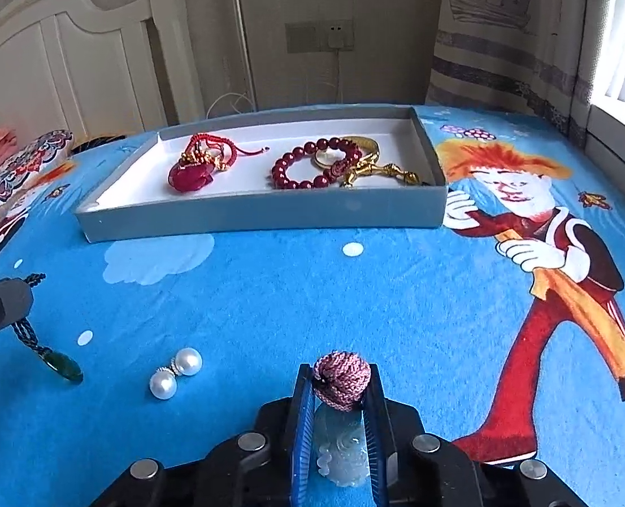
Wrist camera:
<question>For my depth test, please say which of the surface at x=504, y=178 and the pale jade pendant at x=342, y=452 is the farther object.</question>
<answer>the surface at x=504, y=178</answer>
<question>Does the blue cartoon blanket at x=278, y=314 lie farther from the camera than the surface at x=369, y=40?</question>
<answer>no</answer>
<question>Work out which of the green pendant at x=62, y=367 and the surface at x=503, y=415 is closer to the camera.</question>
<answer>the surface at x=503, y=415</answer>
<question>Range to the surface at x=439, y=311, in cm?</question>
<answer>~17.1 centimeters</answer>
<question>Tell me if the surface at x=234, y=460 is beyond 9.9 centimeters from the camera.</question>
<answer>no</answer>
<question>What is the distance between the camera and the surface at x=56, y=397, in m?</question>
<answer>~0.153 meters</answer>
